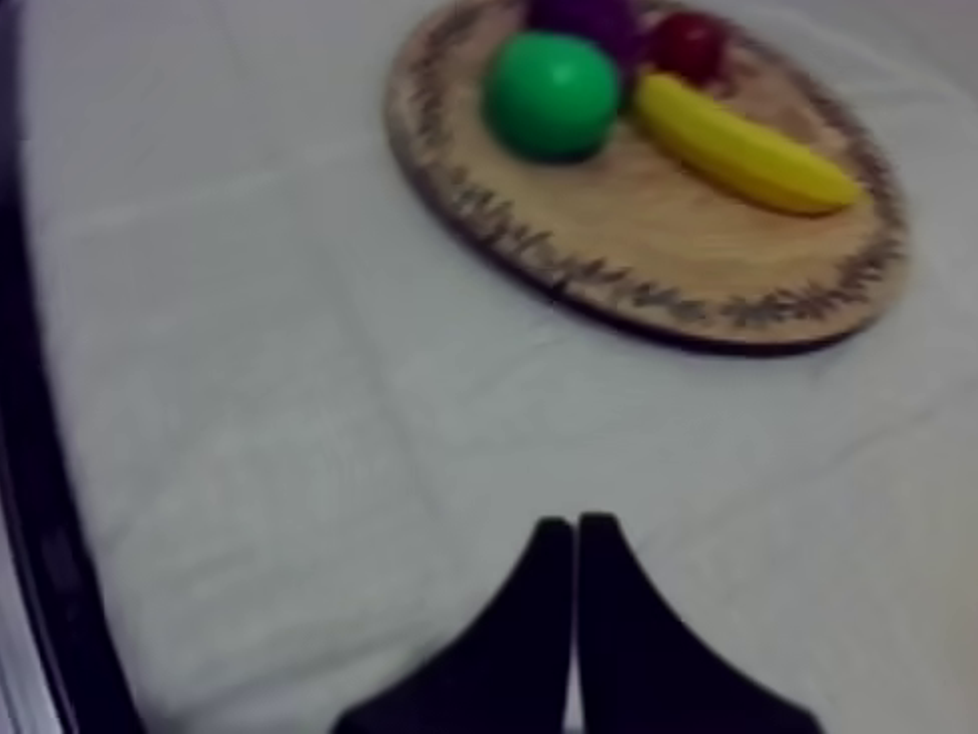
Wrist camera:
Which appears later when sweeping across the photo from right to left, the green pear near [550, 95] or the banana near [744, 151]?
The green pear.

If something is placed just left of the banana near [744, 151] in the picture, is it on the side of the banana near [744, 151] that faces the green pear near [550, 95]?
Yes.

